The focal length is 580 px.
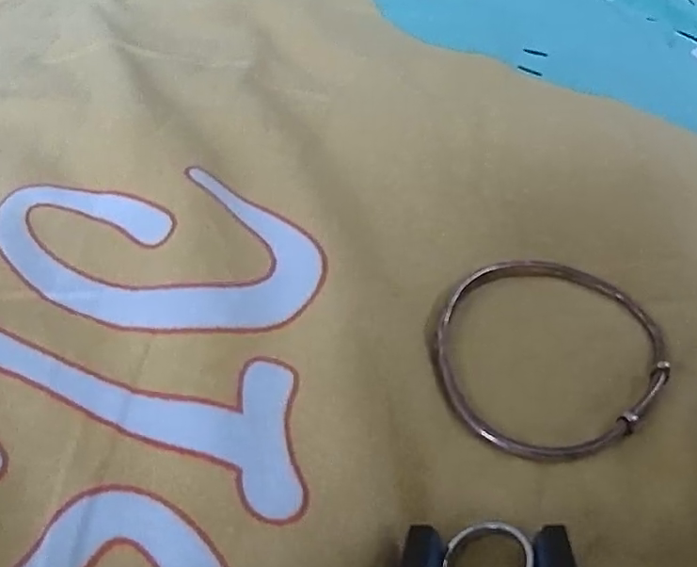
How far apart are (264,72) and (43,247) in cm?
12.4

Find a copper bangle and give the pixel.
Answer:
(545, 452)

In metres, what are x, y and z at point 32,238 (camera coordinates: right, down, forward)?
(-0.096, -0.017, 0.156)

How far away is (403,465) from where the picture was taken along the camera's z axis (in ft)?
0.393

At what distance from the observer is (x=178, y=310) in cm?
14.1

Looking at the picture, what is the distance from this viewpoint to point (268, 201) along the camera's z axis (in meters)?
0.173

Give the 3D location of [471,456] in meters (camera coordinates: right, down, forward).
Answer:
(0.027, 0.039, 0.124)

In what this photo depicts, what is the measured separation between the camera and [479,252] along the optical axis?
6.81 inches

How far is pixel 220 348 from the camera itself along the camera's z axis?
0.135m

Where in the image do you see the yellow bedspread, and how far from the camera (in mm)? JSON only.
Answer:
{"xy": [213, 69], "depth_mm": 234}

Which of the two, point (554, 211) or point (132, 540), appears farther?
point (554, 211)

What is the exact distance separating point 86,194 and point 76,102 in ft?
0.223

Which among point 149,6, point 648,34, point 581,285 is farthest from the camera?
point 648,34

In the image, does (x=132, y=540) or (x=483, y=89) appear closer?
(x=132, y=540)

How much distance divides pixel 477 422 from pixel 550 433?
0.062 ft

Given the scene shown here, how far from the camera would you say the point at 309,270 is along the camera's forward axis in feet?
0.510

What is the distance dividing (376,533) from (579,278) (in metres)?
0.104

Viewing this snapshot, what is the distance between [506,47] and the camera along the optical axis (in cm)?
28.9

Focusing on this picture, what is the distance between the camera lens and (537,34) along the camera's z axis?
1.032 feet
